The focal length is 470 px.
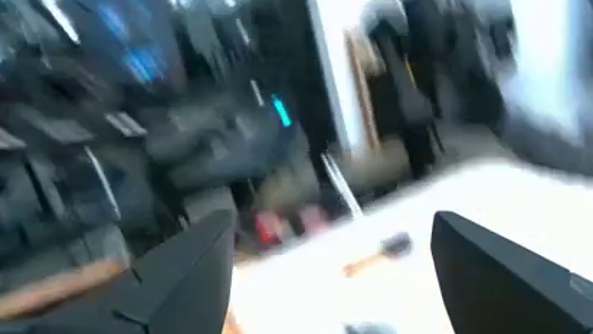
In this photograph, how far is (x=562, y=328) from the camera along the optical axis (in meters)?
0.06

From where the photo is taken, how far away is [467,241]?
0.294 ft

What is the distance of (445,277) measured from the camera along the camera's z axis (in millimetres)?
99

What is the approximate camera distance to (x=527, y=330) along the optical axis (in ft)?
0.23

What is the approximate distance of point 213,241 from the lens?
8.7cm

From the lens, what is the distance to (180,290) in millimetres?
70

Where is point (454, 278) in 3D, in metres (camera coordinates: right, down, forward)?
(0.032, 0.022, 0.095)

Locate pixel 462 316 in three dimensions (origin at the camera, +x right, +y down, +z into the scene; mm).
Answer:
(32, 29, 92)

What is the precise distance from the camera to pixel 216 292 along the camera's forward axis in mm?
89

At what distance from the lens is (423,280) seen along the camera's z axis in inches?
18.58

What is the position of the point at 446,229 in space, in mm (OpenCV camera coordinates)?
(32, 13, 99)

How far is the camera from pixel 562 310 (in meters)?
0.06
